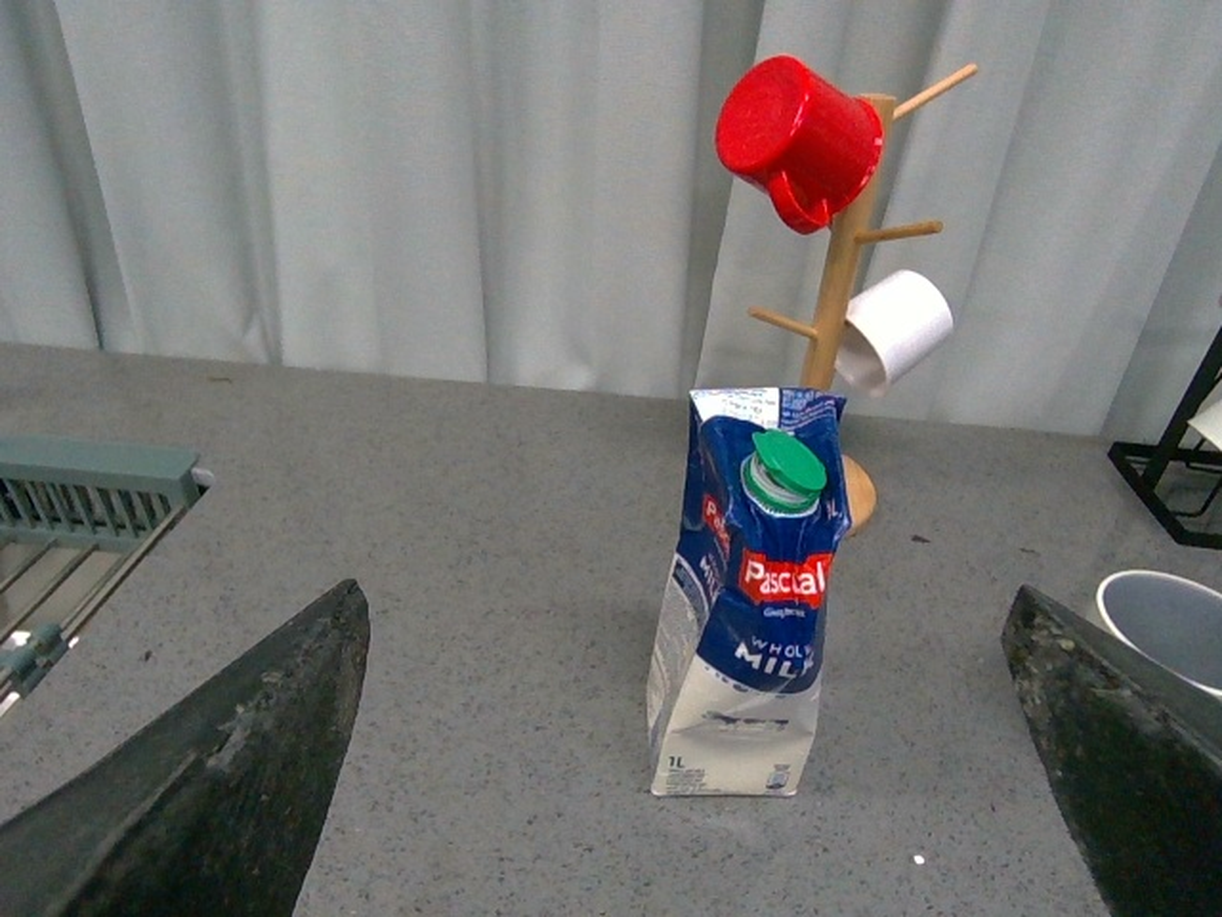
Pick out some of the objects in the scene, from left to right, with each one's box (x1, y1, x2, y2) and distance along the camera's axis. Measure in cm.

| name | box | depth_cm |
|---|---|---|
| blue milk carton | [647, 388, 850, 797] | 31.0 |
| red mug | [716, 55, 884, 233] | 40.0 |
| wooden mug tree | [748, 63, 978, 531] | 48.0 |
| white cup | [836, 269, 953, 397] | 52.1 |
| white cup | [1096, 569, 1222, 699] | 40.1 |
| black metal rack | [1107, 331, 1222, 550] | 62.7 |

